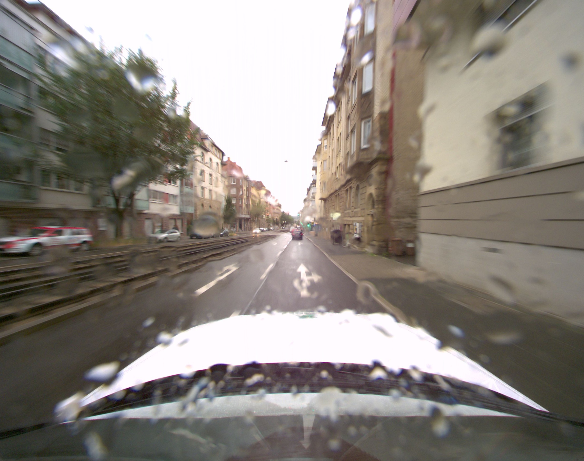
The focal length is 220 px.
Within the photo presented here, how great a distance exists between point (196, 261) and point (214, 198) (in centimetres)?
4119

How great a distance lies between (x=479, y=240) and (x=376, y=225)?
6.99 metres

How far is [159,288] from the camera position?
18.7ft

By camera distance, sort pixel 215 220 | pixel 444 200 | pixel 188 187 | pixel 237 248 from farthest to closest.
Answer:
pixel 215 220 > pixel 188 187 > pixel 237 248 > pixel 444 200

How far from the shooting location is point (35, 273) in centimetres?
743

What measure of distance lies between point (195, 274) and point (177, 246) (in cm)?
1134

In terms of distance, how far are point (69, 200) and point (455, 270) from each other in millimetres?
25905

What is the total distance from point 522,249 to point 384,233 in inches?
313

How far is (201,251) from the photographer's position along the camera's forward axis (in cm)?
1419

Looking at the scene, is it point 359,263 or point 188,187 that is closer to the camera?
point 359,263

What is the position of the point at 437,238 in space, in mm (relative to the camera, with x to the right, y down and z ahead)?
(4215, 258, 6507)

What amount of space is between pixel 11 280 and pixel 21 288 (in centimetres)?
176

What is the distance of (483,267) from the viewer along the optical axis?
16.0ft

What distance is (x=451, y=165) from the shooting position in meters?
5.96

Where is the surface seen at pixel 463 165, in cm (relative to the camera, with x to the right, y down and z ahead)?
(424, -159, 554)

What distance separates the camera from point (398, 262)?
9.19m

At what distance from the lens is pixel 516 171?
4.11m

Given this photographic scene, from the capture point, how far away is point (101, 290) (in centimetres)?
526

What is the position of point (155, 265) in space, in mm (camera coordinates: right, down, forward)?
(-5837, 1500, 9054)

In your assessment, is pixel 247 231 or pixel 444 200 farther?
pixel 247 231

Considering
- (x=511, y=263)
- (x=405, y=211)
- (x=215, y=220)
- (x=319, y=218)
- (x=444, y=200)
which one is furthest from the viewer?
(x=215, y=220)

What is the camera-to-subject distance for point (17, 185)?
13.9 m

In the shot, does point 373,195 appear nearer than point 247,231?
Yes
